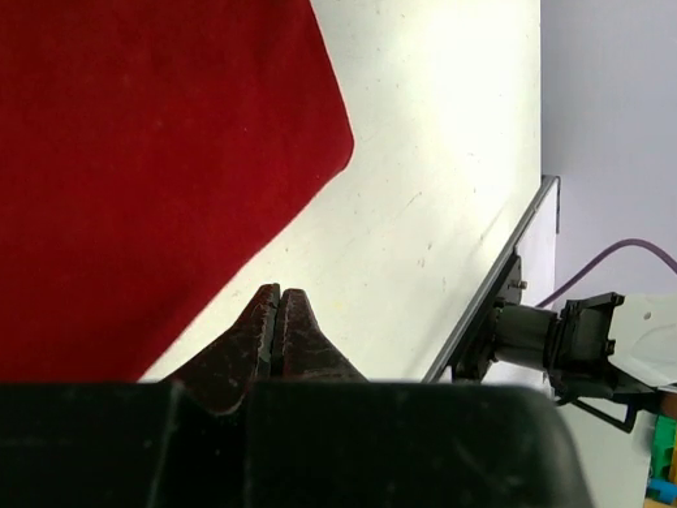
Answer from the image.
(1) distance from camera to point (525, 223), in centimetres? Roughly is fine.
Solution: 64 cm.
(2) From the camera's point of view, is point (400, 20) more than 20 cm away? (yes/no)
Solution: Yes.
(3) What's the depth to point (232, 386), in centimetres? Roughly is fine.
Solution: 8 cm.
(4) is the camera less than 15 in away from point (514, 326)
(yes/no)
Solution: No.
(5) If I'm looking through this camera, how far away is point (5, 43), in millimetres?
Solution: 127 mm.
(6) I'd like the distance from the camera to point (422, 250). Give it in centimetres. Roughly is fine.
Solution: 40 cm.
